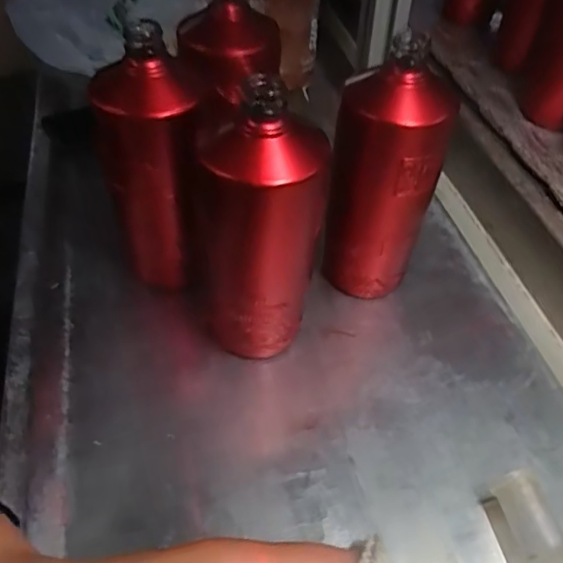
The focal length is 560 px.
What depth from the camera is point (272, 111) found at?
32.1 centimetres

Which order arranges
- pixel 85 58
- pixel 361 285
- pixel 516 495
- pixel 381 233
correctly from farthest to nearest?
pixel 85 58 > pixel 361 285 > pixel 381 233 > pixel 516 495

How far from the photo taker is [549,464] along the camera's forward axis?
15.78 inches

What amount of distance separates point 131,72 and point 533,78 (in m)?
0.52

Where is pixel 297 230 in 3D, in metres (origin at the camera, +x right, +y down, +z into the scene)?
(0.010, -0.032, 0.354)

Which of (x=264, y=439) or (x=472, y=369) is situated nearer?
(x=264, y=439)

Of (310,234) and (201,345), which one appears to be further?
(201,345)

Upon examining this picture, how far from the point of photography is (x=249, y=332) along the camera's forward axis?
41.8 cm

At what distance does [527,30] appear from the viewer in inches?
27.28

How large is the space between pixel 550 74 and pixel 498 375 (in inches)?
15.56

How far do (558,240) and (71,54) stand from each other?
64.6 centimetres

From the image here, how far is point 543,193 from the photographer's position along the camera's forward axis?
57.8 centimetres

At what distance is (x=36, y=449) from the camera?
384 millimetres

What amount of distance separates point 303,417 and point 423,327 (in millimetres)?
135

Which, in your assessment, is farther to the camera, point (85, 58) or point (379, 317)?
point (85, 58)

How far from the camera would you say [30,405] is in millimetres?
406

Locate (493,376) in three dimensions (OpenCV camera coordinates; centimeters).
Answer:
(17.2, 7.7, 45.2)

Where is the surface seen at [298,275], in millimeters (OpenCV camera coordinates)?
(12, -4, 385)

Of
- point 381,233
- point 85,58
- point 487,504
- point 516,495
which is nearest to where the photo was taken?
point 516,495

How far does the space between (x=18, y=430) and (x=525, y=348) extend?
1.311 ft

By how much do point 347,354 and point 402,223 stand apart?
4.50 inches

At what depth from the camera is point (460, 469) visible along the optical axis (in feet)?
1.30

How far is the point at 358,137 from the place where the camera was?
403mm
